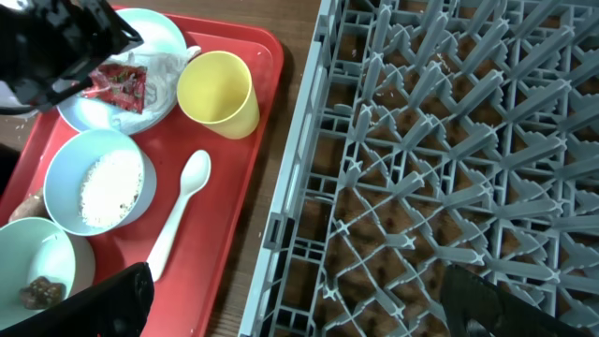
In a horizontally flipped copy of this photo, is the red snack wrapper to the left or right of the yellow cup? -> Right.
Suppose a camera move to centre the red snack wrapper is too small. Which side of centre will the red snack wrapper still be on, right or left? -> Left.
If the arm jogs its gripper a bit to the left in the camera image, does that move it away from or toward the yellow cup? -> Toward.
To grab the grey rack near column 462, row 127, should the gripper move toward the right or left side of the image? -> Right.
